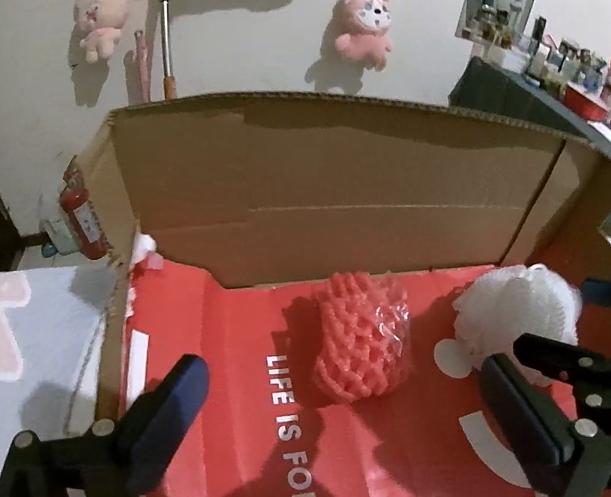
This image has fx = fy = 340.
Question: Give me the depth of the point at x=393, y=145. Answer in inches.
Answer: 7 in

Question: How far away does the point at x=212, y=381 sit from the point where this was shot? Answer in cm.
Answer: 18 cm

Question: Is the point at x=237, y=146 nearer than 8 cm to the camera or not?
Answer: no

